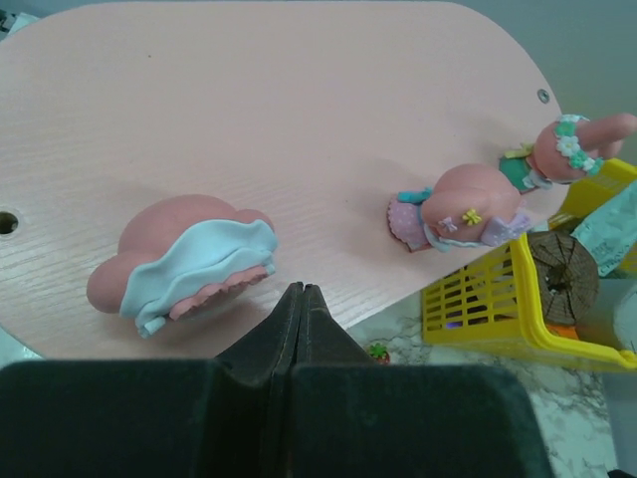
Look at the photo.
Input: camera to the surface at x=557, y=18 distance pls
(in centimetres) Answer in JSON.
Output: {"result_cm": 47.6}
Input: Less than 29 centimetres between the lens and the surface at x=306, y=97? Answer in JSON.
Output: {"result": true}
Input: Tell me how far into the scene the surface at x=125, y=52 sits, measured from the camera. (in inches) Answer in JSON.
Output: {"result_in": 6.7}
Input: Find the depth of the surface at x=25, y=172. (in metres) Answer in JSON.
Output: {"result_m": 0.141}
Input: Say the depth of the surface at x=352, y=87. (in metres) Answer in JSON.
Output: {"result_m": 0.226}
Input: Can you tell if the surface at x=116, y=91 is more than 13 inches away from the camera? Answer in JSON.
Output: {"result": false}
